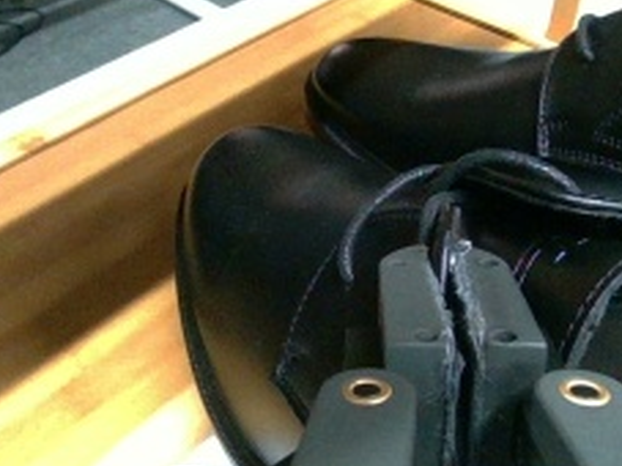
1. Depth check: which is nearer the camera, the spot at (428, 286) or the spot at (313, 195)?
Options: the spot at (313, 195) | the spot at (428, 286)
the spot at (428, 286)
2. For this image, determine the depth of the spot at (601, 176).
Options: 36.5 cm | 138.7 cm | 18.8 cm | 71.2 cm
18.8 cm
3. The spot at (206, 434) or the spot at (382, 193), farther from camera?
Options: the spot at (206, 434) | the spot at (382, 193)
the spot at (206, 434)
